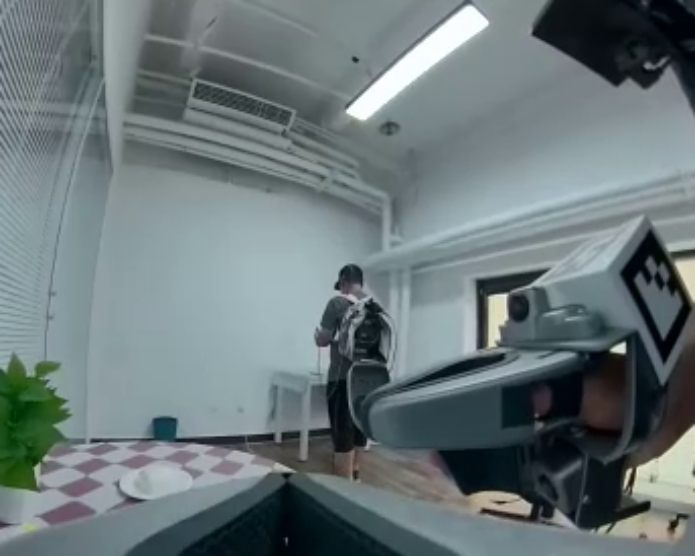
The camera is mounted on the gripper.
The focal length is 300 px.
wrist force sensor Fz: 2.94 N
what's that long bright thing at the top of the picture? It's a ceiling light.
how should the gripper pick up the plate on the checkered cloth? Grip the rim, keep it level
Is pixel (x=209, y=360) or pixel (x=436, y=488) the nearer one? Answer in a sentence. Looking at pixel (x=209, y=360) and pixel (x=436, y=488), the camera sits closer to pixel (x=436, y=488).
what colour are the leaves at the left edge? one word Green
Of the two, pixel (x=201, y=291) and the strip light at (x=418, y=59), which is closest to the camera? Answer in a sentence. In the depth comparison of pixel (x=201, y=291) and the strip light at (x=418, y=59), the closer one is the strip light at (x=418, y=59).
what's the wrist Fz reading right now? 2.94 N
